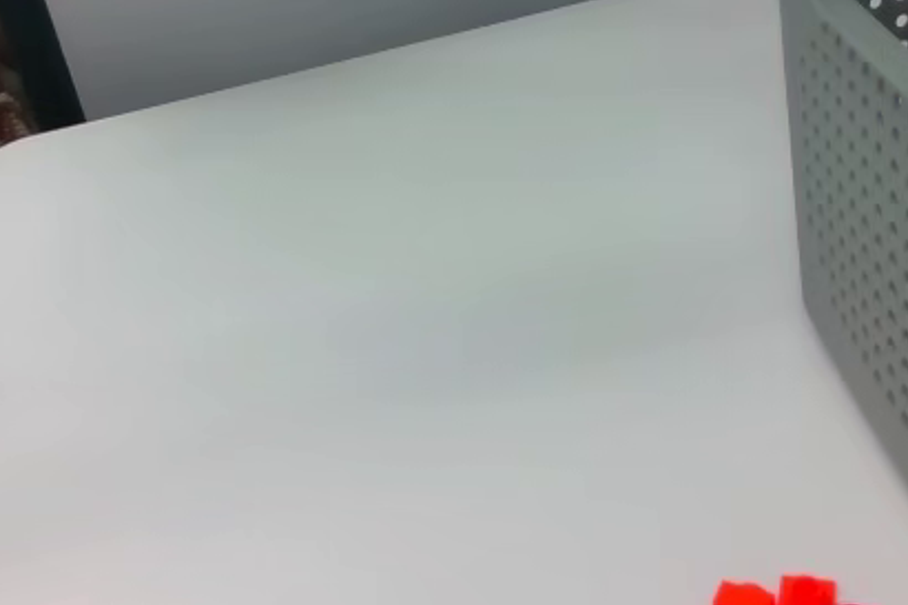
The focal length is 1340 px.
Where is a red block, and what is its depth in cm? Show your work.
Pixel: (807, 595)
Endpoints: (778, 596), (836, 596)
Size in the image = 836 - 778 = 58 px
Physical size ≈ 1.6 cm
Distance from the camera = focal length × physical size / size in the image = 1340 × 1.6 / 58 = 37.0 cm
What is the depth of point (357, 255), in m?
0.61
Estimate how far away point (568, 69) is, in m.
0.72
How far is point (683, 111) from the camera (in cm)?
66.1
